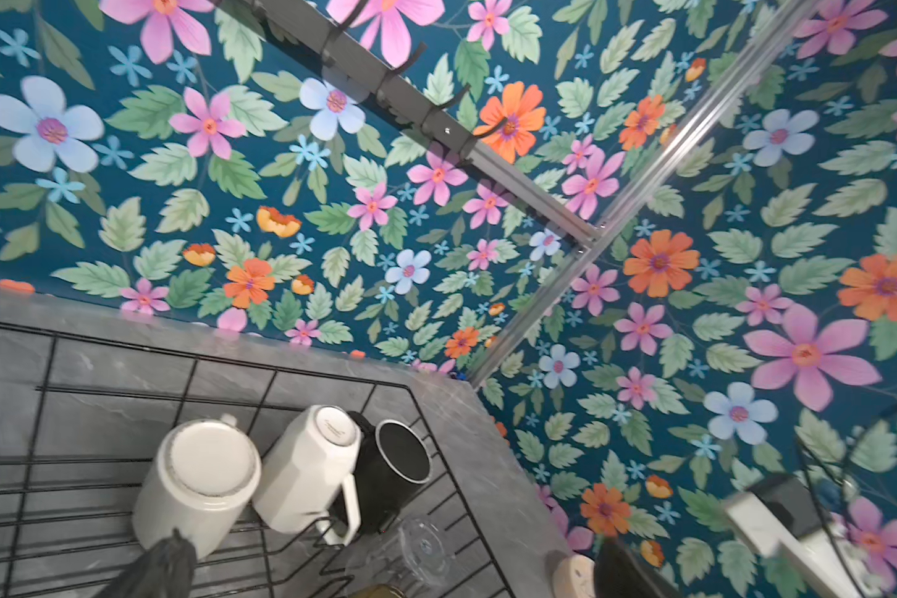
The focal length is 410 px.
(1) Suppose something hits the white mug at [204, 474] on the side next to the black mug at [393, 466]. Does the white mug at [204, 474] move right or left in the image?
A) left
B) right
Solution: A)
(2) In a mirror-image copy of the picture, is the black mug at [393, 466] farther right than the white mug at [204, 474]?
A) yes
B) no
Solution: B)
